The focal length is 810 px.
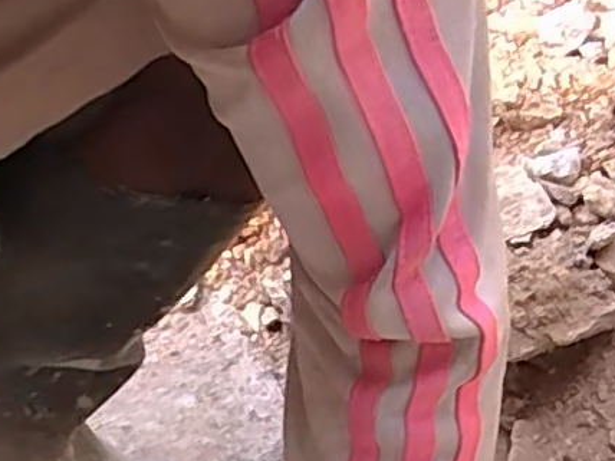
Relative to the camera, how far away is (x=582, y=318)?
0.497m

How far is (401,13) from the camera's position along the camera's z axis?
0.225 metres

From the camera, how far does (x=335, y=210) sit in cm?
25.2

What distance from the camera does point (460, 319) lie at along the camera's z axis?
0.265 m

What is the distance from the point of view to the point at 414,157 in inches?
9.44

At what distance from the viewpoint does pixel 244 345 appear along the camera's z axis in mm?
717

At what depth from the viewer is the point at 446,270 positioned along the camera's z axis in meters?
0.263

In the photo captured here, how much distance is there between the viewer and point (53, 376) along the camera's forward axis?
0.495 m

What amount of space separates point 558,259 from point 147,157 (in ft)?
0.883

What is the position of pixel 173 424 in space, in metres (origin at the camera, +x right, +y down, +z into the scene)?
(-0.105, 0.156, 0.657)

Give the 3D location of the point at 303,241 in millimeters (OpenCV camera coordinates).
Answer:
(0, 5, 277)

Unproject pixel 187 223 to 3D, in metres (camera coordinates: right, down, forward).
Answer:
(-0.051, -0.001, 0.381)

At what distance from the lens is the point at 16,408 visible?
1.624ft

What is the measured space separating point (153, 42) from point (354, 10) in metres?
0.093
